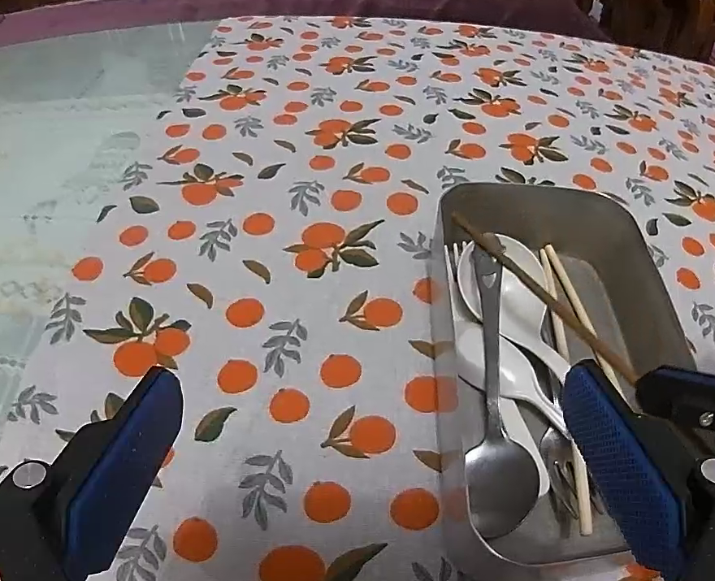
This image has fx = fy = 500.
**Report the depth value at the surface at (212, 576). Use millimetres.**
189

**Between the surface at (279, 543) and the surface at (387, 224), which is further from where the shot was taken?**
surface at (387, 224)

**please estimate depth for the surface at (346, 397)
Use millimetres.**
251

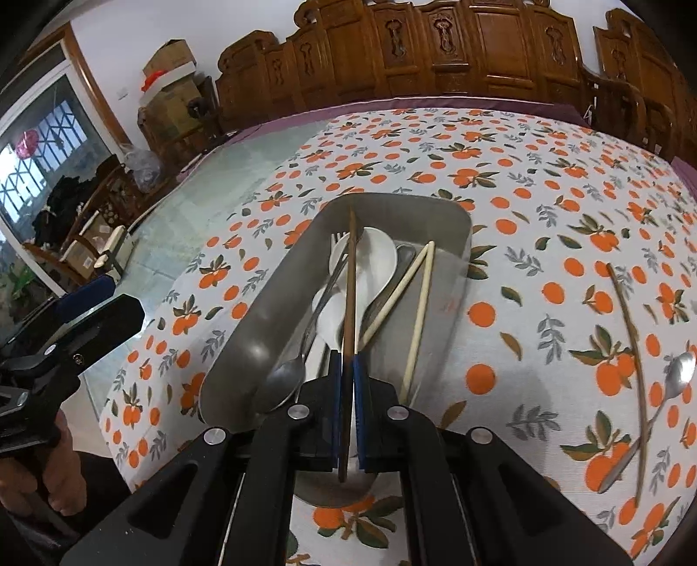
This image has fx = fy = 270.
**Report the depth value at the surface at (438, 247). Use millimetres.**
220

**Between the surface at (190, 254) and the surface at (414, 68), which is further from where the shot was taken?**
surface at (414, 68)

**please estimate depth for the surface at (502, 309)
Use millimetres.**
176

